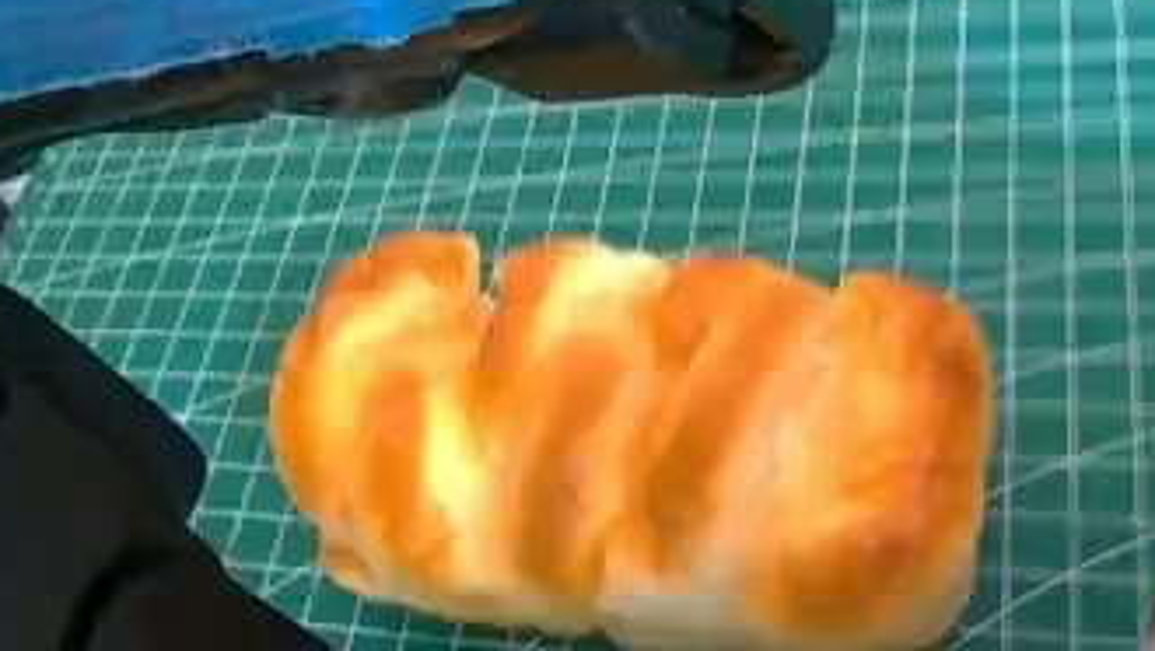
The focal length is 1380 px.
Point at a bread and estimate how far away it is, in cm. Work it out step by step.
Pixel: (712, 449)
Edge pixels: (276, 406), (982, 483)
Size in the image = sqrt((982 - 276)**2 + (483 - 406)**2) = 710 px
Actual size ~ 10.7 cm
Distance from the camera = focal length * actual size / size in the image = 1380 * 10.7 / 710 = 20.8 cm
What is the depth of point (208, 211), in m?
0.309
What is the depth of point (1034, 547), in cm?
21.5
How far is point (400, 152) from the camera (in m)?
0.303
